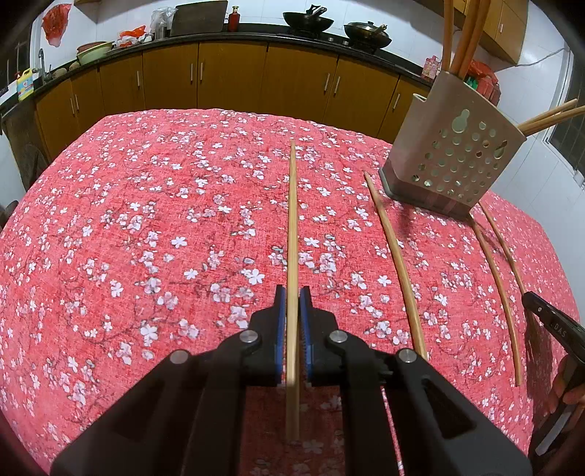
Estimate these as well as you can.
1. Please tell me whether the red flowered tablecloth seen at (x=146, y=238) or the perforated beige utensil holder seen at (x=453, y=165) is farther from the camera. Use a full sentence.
Out of the red flowered tablecloth seen at (x=146, y=238) and the perforated beige utensil holder seen at (x=453, y=165), the one further from the camera is the perforated beige utensil holder.
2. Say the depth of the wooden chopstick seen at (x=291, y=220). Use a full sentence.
Relative to the camera, the wooden chopstick seen at (x=291, y=220) sits at a depth of 6.5 inches.
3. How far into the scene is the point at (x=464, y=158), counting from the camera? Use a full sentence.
From the viewpoint of this photo, the point at (x=464, y=158) is 6.5 inches away.
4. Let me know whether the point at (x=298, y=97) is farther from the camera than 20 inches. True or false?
true
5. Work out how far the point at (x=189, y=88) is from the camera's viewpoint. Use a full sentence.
The estimated depth of the point at (x=189, y=88) from the camera is 39.0 inches.
